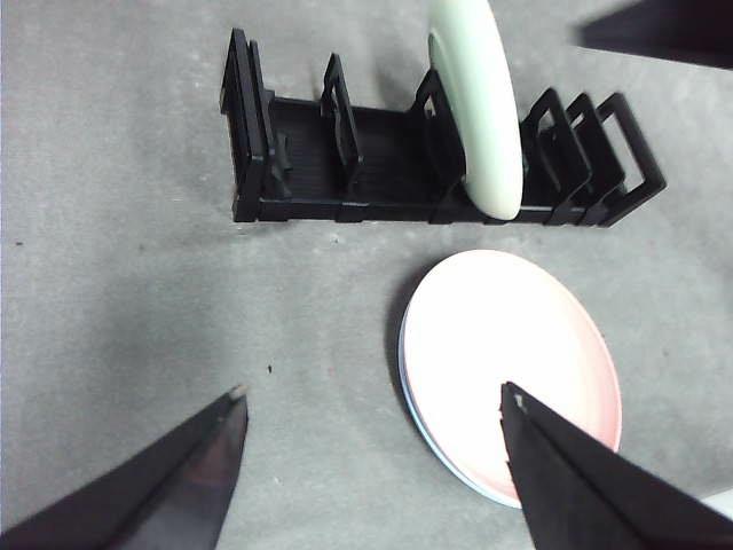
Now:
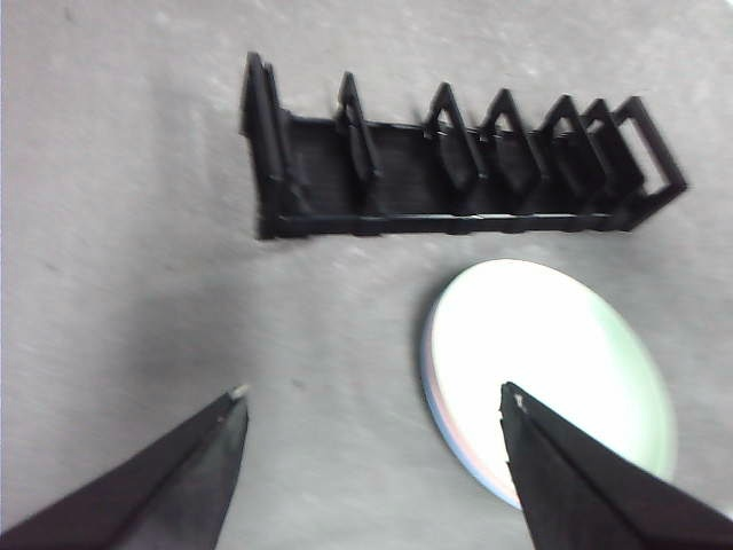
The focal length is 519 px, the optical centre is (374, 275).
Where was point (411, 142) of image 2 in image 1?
[395, 129]
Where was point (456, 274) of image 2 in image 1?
[435, 263]
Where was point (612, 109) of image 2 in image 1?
[596, 105]
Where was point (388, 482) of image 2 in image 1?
[358, 468]
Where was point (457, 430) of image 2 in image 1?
[428, 418]
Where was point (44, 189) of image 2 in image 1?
[13, 162]
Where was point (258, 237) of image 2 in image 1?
[235, 219]
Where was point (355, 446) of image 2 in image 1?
[326, 432]
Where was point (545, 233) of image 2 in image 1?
[524, 225]
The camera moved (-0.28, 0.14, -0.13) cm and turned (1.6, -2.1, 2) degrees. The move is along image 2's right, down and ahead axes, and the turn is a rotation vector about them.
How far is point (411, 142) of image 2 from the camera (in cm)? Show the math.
Match in image 1: (395, 129)
Lens distortion: small
With the camera's turn undone = (395, 129) rotated by (-1.6, 2.1, -2) degrees = (409, 143)
Disparity in x = 409 - 411 = -2 px, too small to triangulate
Depth ~ 50.2 cm
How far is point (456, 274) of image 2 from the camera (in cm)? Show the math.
Match in image 1: (435, 263)
Lens distortion: small
With the camera's turn undone = (435, 263) rotated by (-1.6, 2.1, -2) degrees = (454, 275)
Disparity in x = 454 - 456 = -2 px, too small to triangulate
Depth ~ 45.6 cm
